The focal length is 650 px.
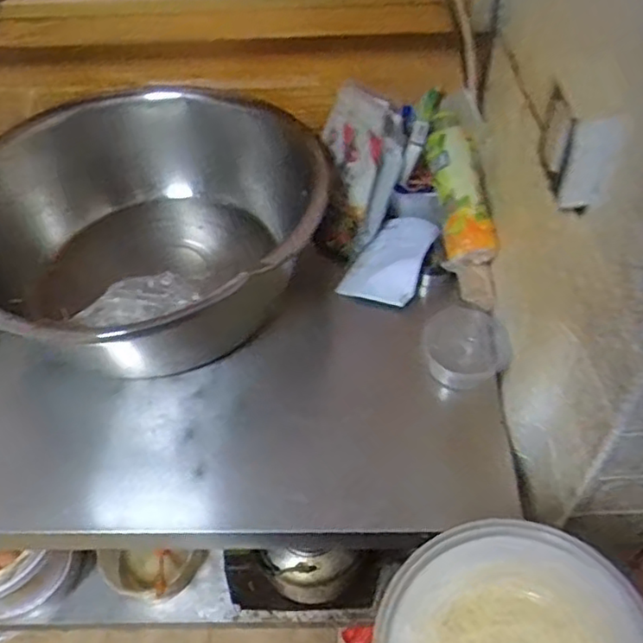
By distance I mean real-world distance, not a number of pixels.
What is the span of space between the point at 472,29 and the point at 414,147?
16.9 cm

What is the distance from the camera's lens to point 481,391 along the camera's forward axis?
0.754m

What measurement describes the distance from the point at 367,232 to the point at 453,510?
1.358 ft

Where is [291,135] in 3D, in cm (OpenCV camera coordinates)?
(-4.1, -25.7, 89.7)

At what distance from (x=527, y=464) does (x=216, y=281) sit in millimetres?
505

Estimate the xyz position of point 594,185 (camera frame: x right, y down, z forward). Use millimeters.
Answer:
(213, -107, 509)

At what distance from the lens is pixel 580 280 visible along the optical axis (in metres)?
0.560

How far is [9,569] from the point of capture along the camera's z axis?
3.463ft

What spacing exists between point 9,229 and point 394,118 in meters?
0.515

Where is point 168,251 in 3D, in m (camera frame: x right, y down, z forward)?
(-0.234, -0.108, 0.997)

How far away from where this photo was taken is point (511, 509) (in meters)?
0.824

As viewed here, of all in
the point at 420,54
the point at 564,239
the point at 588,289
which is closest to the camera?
the point at 588,289

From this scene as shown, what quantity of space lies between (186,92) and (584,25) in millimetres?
620

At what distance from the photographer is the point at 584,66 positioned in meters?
0.514

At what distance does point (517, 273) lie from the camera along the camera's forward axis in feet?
2.667

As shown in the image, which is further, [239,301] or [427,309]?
[427,309]

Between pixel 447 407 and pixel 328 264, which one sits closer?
pixel 447 407

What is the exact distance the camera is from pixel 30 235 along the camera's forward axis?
2.768 feet

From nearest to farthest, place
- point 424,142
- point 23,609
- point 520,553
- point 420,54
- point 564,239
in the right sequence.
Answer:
point 520,553, point 564,239, point 420,54, point 424,142, point 23,609

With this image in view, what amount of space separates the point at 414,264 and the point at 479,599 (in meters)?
0.555

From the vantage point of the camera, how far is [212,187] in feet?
3.295

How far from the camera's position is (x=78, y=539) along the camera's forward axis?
2.466ft

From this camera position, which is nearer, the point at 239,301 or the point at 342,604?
the point at 239,301
